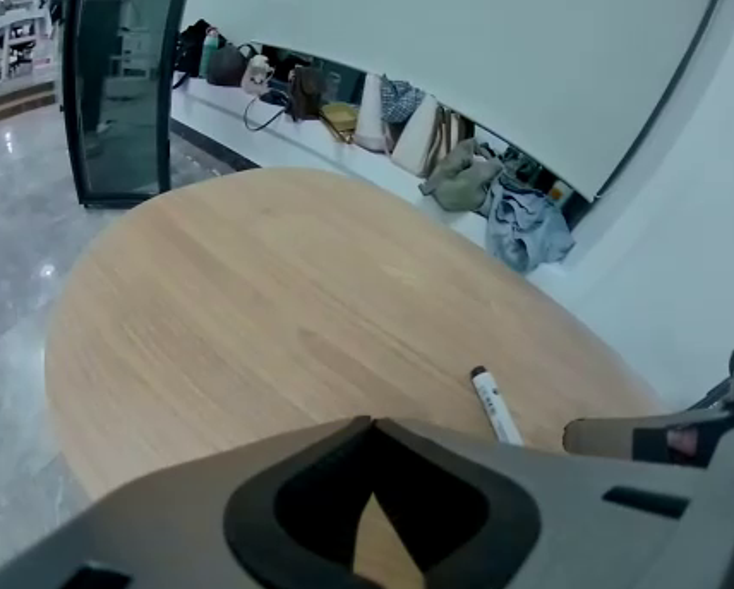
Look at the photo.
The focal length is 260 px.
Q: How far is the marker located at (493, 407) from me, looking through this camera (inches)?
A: 7.1 inches
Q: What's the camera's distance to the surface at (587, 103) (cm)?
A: 56.8 centimetres
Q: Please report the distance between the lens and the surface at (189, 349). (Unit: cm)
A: 14.0 centimetres
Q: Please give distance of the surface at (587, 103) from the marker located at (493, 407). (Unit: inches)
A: 40.0 inches
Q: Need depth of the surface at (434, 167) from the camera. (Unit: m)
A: 0.783 metres
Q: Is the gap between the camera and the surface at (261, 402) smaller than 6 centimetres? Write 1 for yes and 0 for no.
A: 0
